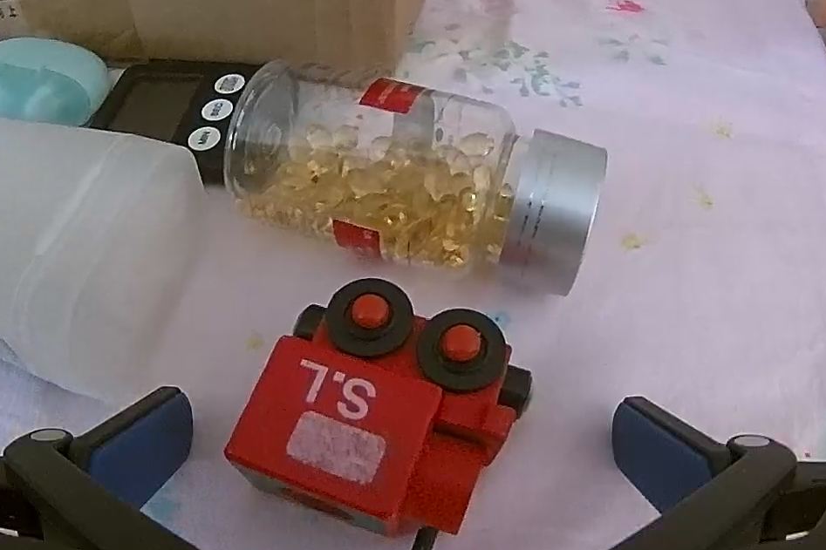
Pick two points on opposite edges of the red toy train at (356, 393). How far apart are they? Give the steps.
Actual size ≈ 5.0 cm
Edges: (272, 352), (492, 459)
Size in the image = sqrt((492 - 272)^2 + (459 - 352)^2) = 245 px
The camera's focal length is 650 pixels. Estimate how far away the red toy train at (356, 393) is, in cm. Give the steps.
Depth = focal length * actual size / size in the image = 650 * 5.0 / 245 = 13.3 cm
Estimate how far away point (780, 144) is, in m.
0.216
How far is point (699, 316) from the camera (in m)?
0.170
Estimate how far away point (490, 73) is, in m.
0.231
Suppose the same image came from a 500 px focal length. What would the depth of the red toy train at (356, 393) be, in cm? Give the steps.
Depth = focal length * actual size / size in the image = 500 * 5.0 / 245 = 10.2 cm
